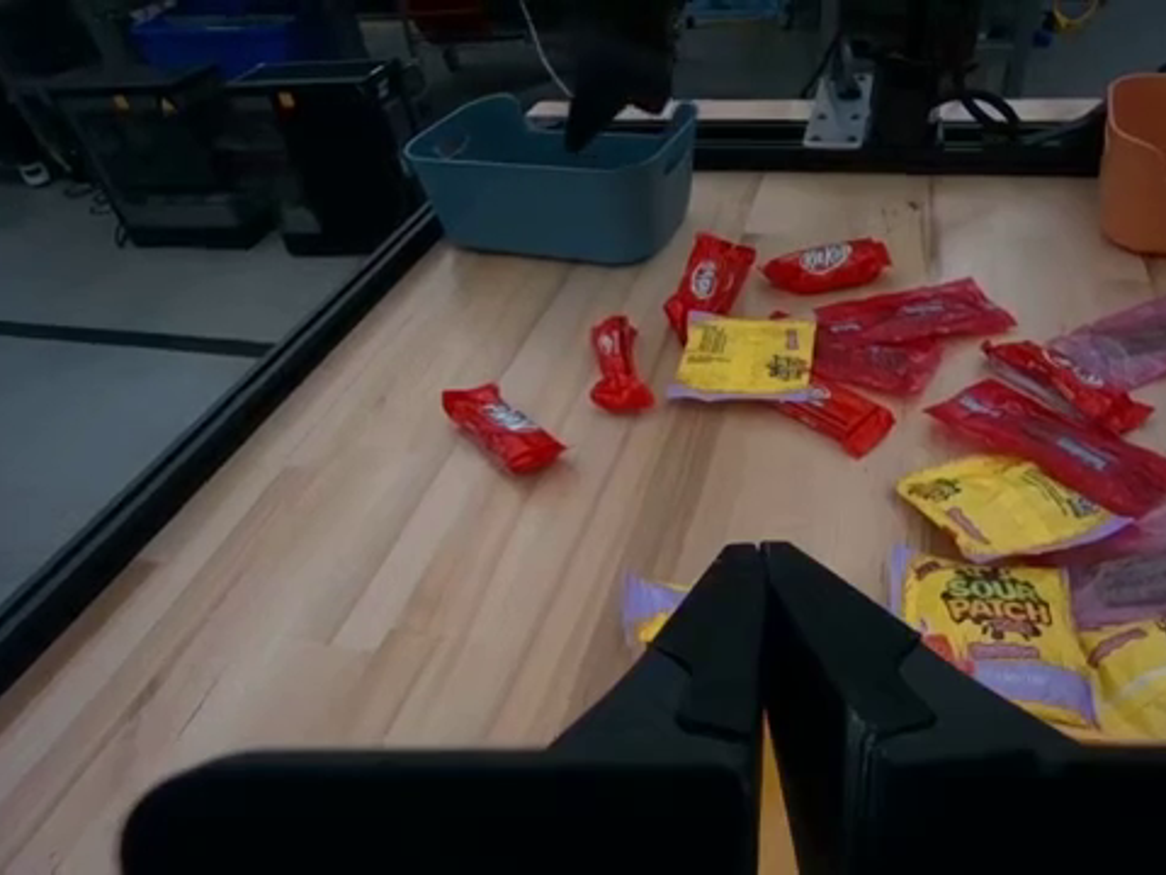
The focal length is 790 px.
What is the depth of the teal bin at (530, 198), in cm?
58.0
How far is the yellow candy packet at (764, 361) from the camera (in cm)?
45.8
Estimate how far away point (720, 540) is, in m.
0.371
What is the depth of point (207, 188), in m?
2.496
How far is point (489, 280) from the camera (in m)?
0.580
